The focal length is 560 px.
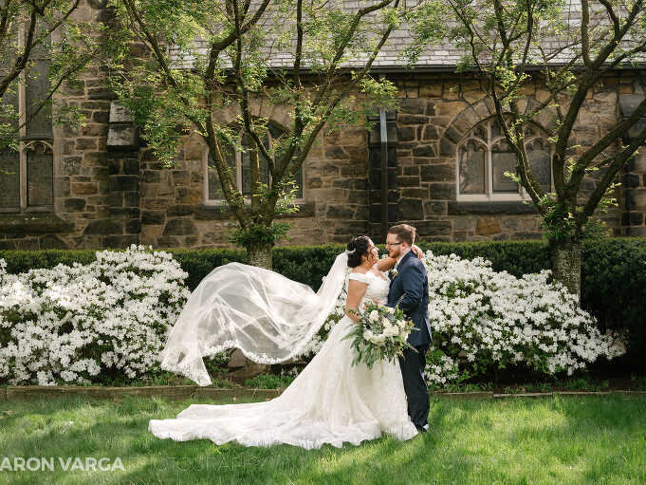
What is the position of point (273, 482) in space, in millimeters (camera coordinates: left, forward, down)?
(352, 3993, 1720)

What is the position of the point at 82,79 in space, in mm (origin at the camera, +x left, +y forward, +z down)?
(5281, 12312, -3579)

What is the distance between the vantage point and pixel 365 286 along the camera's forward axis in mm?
5258

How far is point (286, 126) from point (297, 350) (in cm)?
772

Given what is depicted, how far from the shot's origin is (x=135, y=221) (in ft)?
37.9

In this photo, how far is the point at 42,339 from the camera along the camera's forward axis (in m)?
7.03

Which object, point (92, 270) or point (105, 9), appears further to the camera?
point (105, 9)

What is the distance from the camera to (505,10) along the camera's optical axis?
25.4 ft

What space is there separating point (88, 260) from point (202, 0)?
4.28m

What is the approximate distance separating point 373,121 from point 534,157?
13.2 feet

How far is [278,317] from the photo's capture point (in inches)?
230

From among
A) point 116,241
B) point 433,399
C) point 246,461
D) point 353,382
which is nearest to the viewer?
point 246,461

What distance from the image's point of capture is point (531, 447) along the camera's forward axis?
4.62 meters

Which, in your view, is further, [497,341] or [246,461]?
[497,341]

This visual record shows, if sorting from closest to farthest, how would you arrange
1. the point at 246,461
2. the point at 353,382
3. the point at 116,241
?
the point at 246,461, the point at 353,382, the point at 116,241

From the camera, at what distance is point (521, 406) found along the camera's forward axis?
5.87 metres

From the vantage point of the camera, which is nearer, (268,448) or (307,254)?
(268,448)

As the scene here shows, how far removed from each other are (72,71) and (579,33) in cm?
824

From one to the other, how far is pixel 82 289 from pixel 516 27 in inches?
280

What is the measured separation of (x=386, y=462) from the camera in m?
4.34

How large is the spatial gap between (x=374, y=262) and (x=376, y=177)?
6382 mm

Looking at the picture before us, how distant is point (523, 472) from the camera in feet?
13.6

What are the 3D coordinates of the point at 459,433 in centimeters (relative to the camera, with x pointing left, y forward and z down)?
(-125, 504, 174)
